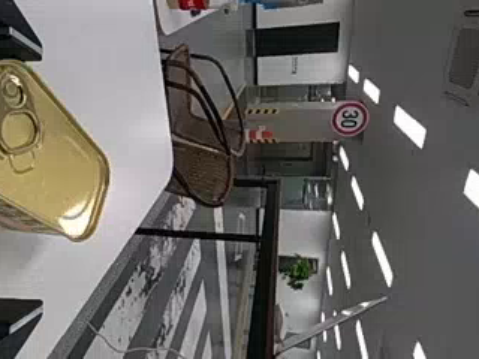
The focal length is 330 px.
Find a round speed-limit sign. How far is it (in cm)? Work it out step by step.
Position in the image: (349, 123)
Edges: (333, 119), (367, 119)
Apparent span = 367 - 333 = 34 px
Actual span ~ 42.0 cm
Distance = focal length * actual span / apparent span = 330 * 42.0 / 34 = 407.6 cm
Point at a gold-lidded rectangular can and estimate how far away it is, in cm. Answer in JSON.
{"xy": [18, 165], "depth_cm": 14.2}
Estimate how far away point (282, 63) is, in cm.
769.2
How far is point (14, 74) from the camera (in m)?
0.137
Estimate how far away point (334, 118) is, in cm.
419.7
